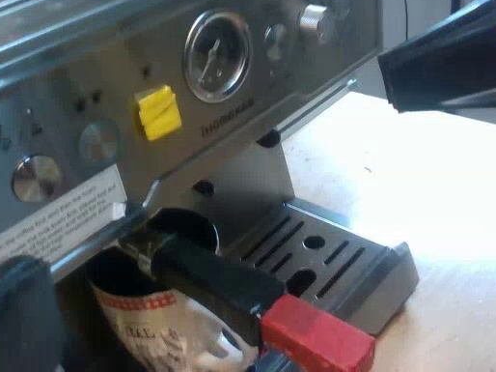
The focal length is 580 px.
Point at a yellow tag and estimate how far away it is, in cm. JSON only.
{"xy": [158, 110], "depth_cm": 25.4}
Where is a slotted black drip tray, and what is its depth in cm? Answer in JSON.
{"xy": [332, 260], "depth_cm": 47.6}
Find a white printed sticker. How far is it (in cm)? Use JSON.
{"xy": [43, 231], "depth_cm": 23.0}
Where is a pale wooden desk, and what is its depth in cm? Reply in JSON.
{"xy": [449, 188], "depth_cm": 62.7}
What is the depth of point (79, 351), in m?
0.41
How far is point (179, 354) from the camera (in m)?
0.37
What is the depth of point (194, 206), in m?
0.46
